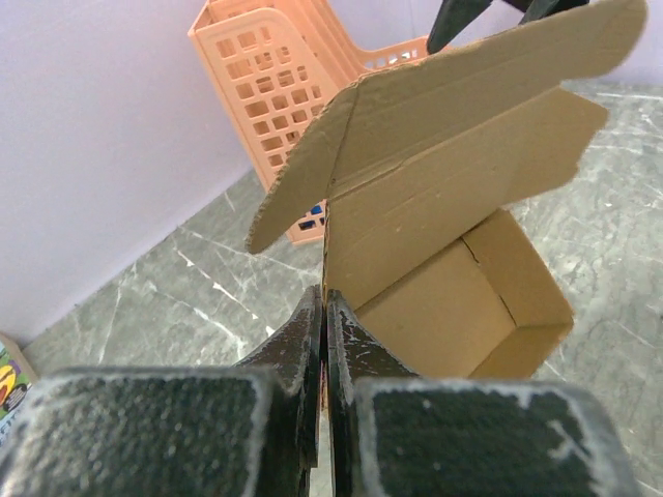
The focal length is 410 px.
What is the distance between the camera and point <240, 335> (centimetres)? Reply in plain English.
The distance between the lens and point <240, 335> is 46 cm.
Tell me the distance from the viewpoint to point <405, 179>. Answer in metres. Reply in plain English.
Seen from the camera, point <405, 179> lies at a depth of 0.15 m.
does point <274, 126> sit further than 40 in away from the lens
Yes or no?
no
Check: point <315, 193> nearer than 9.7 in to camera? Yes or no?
yes
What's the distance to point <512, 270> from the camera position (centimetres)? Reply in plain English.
In this image, the depth of point <512, 270> is roughly 30 cm.
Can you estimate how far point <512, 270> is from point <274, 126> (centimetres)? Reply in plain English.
Going straight from point <274, 126> to point <512, 270> covers 27 cm.
